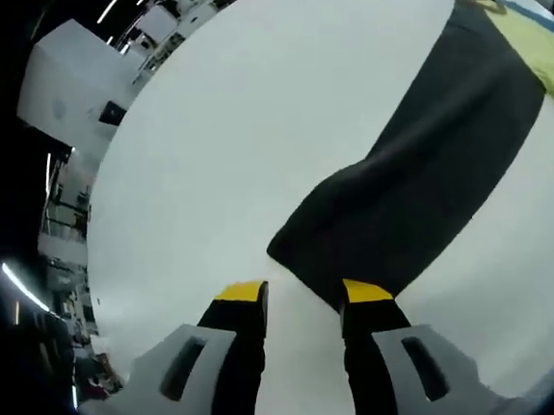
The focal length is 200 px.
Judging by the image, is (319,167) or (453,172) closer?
(453,172)

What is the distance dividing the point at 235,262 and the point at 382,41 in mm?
272

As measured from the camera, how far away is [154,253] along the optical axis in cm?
25.9

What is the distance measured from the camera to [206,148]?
23.5 centimetres

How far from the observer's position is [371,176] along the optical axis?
4.77 inches

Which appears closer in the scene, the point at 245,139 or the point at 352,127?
the point at 352,127

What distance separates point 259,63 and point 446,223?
283mm

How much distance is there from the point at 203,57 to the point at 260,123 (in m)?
0.338

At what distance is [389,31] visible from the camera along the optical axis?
0.140m

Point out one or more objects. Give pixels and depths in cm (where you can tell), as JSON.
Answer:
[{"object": "long black sleeve", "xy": [412, 184], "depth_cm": 10.9}, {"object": "brown collar", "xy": [485, 1]}]

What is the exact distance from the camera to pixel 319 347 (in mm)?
123

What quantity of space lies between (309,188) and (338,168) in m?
0.026

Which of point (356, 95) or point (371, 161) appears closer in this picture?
point (371, 161)

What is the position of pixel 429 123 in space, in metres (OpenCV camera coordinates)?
(0.108, -0.059, 0.107)

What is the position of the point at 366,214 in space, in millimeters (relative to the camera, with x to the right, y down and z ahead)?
(57, 5, 122)

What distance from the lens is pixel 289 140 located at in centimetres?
17.2

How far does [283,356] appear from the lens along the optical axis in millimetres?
135

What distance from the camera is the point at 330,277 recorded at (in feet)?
0.404
